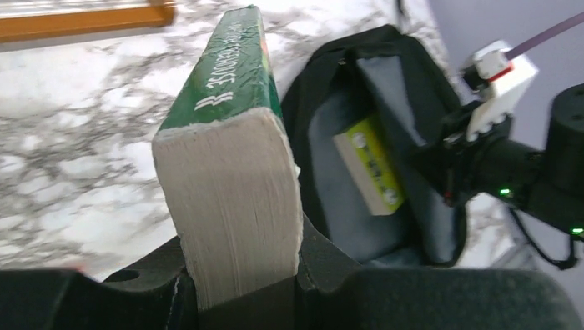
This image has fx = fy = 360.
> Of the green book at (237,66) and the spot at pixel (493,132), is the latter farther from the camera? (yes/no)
yes
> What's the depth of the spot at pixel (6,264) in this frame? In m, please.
0.287 meters
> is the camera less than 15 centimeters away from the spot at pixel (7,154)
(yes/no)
no
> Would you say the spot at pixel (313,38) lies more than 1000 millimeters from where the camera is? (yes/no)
no
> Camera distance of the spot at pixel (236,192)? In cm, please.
7.1 centimeters
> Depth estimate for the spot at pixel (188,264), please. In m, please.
0.076 meters
